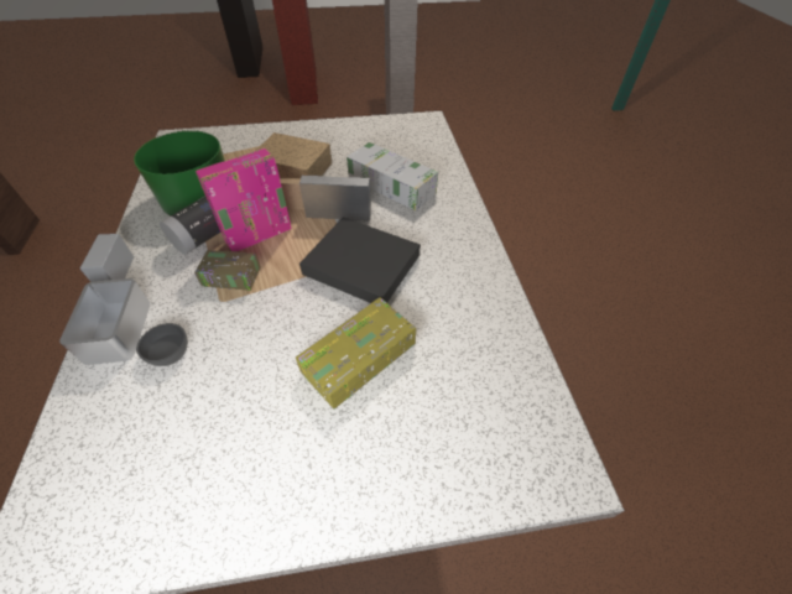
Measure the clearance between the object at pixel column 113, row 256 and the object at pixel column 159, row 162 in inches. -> 3.7
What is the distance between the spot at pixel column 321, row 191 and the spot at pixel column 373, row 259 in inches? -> 5.8
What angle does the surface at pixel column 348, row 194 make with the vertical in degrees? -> 0
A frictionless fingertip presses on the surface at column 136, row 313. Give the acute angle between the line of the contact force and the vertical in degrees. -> 90
